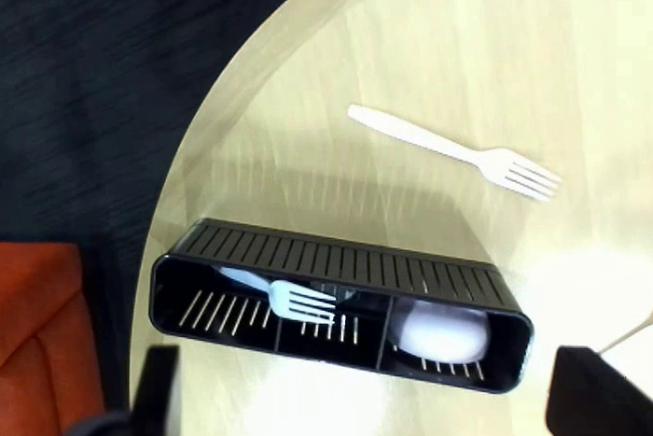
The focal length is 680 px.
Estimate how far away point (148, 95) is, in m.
1.101
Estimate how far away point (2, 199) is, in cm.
122.4
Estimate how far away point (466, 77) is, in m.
0.493
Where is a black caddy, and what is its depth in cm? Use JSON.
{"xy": [340, 254], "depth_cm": 51.8}
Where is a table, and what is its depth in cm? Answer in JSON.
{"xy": [621, 59], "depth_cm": 46.9}
